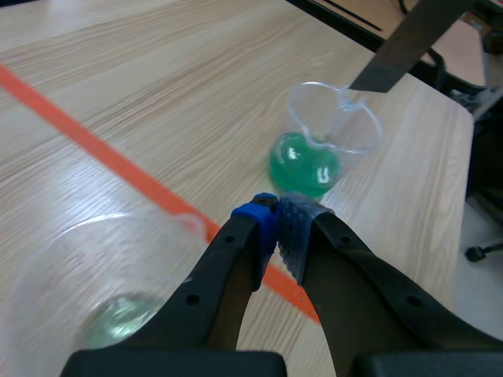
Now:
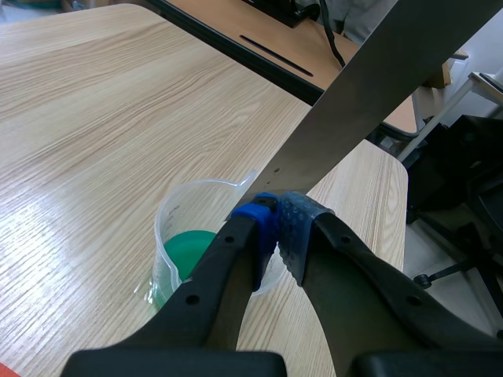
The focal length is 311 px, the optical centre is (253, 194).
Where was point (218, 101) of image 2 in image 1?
[298, 48]
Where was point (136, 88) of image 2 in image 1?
[231, 34]
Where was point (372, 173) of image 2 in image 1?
[437, 116]
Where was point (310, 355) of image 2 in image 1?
[384, 236]
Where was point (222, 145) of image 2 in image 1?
[305, 83]
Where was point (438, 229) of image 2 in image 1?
[497, 205]
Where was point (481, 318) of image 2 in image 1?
out of view
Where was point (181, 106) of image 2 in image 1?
[269, 50]
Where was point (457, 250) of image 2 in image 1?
out of view
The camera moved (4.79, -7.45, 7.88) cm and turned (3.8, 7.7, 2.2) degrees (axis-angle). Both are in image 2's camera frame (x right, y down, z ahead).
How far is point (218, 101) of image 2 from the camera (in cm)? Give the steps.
Same point in image 1: (298, 48)
Lens distortion: small
Corrected for the turn = (298, 48) rotated by (-3.8, -7.7, -2.2) degrees = (250, 73)
Parallax in x = 250 - 218 = 32 px
Pixels from centre = 250 - 253 = -3 px
Depth = (focal length * move right - pixels from centre * move ahead) / parallax = (311 * 4.79 - (-3) * 7.88) / 32 = (1489.69 - (-23.64)) / 32 = 1513.33 / 32 = 47.3 cm
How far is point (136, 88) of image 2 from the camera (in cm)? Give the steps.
Same point in image 1: (231, 34)
Lens distortion: small
Corrected for the turn = (231, 34) rotated by (-3.8, -7.7, -2.2) degrees = (184, 58)
Parallax in x = 184 - 136 = 48 px
Pixels from centre = 184 - 253 = -69 px
Depth = (focal length * move right - pixels from centre * move ahead) / parallax = (311 * 4.79 - (-69) * 7.88) / 48 = (1489.69 - (-543.72)) / 48 = 2033.41 / 48 = 42.4 cm
